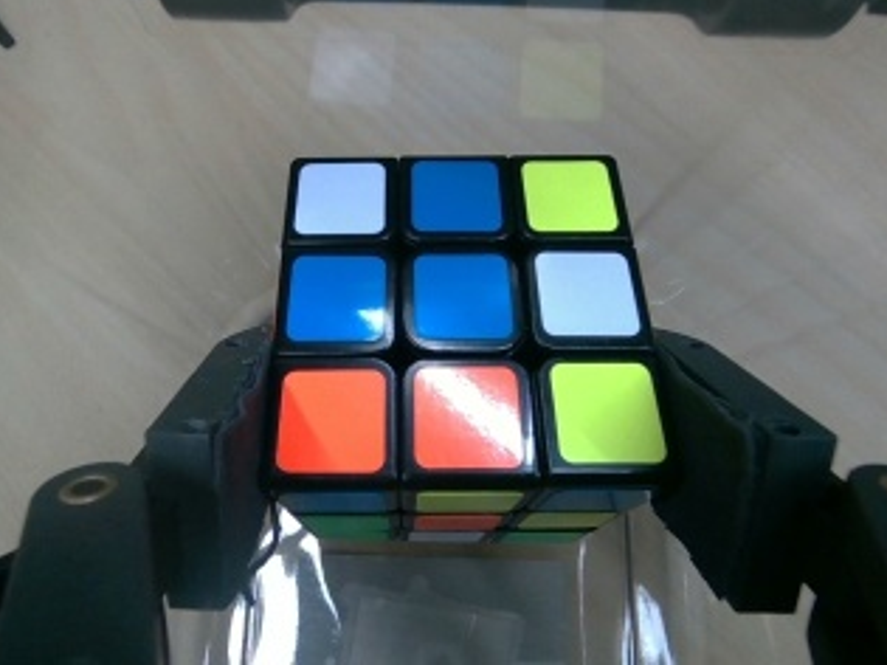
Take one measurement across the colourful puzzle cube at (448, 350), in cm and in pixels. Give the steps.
True size ≈ 5.4 cm
Edges: (274, 350), (651, 350)
Size in pixels = 651 - 274 = 377 px
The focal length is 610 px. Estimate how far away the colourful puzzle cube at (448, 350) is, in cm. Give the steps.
Distance = focal length · true size / size in pixels = 610 · 5.4 / 377 = 8.7 cm
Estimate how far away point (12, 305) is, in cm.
18.1
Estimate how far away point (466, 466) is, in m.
0.080
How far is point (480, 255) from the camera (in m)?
0.095
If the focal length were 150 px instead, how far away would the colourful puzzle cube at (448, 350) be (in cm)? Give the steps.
Distance = focal length · true size / size in pixels = 150 · 5.4 / 377 = 2.1 cm
